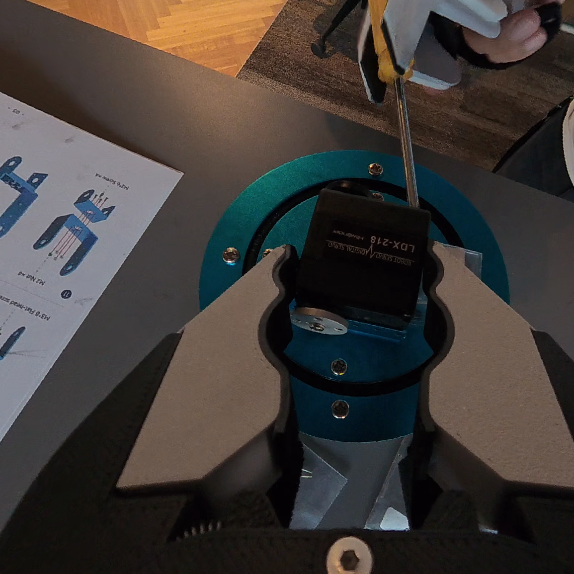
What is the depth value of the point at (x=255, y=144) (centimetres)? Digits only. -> 27.2
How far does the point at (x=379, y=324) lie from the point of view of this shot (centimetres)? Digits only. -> 13.1
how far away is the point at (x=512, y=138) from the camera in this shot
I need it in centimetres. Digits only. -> 161.8
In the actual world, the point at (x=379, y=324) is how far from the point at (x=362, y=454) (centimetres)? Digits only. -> 10.0
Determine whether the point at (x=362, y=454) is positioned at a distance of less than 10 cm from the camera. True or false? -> false
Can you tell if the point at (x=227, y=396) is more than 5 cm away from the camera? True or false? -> true
